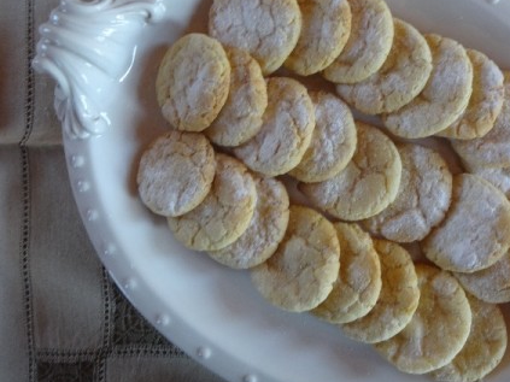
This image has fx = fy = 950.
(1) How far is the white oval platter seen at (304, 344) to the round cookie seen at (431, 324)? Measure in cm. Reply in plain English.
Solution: I'd say 8.3 centimeters.
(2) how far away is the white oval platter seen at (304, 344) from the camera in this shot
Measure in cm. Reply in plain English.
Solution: 61.9 centimeters, roughly.
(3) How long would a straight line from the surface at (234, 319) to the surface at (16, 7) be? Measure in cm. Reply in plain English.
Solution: Somewhere around 26.4 centimeters.
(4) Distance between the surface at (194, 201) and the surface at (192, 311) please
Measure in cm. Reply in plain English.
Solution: Approximately 7.2 centimeters.
